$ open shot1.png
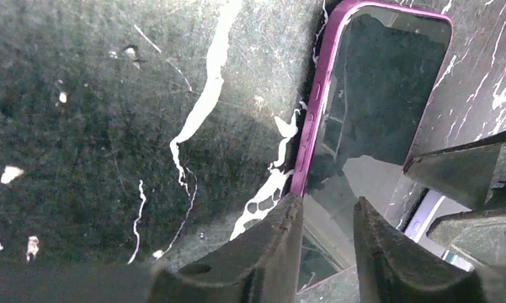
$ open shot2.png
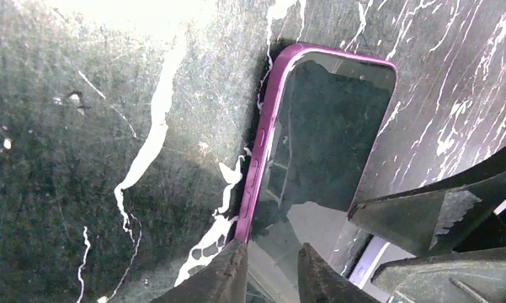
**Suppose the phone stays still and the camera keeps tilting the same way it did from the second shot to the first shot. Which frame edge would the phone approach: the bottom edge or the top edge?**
the top edge

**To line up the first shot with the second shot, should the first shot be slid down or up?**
down

